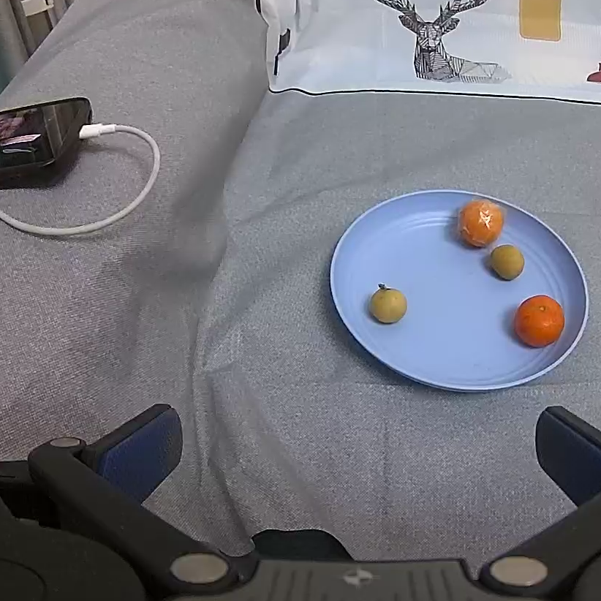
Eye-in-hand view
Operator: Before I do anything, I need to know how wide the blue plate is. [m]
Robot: 0.198 m.
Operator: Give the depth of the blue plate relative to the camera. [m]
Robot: 0.392 m.
